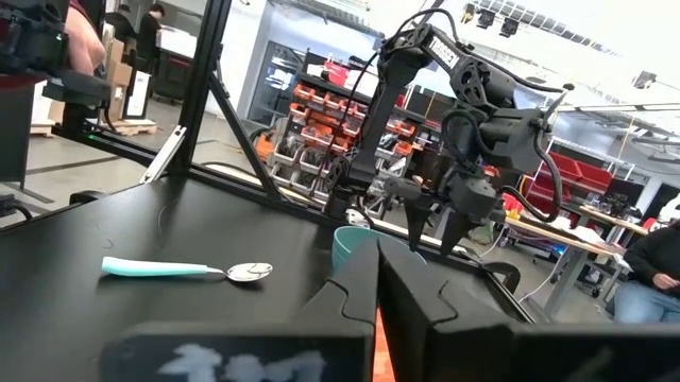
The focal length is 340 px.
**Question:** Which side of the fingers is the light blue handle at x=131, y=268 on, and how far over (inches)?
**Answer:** left by 9.6 inches

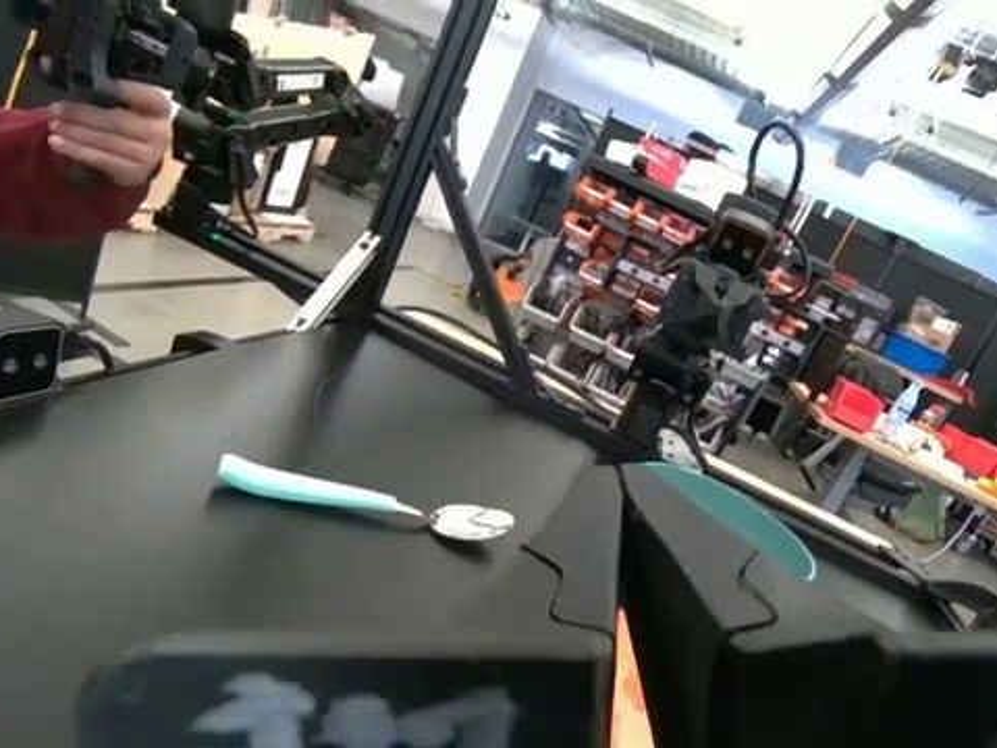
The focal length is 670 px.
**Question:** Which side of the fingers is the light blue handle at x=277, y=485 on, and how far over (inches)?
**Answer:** left by 7.0 inches

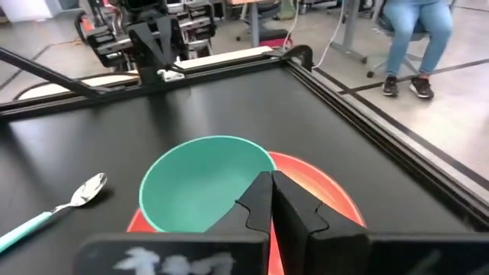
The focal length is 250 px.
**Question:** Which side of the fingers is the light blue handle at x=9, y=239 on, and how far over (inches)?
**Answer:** left by 12.1 inches

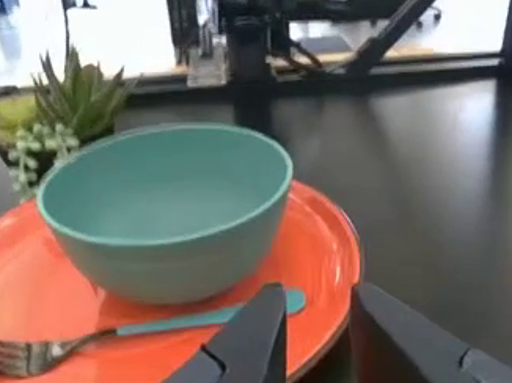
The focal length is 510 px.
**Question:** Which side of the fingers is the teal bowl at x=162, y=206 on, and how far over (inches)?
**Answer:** left by 3.6 inches

